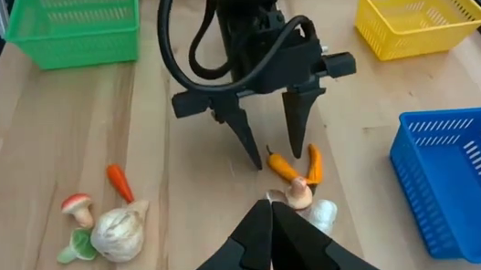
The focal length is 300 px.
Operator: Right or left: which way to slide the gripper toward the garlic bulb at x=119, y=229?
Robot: Left
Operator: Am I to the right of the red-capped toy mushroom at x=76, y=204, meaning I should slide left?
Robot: Yes
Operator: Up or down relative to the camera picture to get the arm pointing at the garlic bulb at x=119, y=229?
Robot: Down
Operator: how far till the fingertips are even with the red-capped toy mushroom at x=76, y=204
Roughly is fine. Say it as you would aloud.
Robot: One hundred forty-seven millimetres
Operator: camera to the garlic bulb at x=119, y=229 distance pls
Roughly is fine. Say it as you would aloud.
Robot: Two hundred forty-five millimetres
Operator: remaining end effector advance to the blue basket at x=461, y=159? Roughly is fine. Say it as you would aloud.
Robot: Two hundred twenty-six millimetres
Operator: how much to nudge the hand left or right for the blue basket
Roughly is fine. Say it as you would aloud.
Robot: Two hundred forty-two millimetres to the right
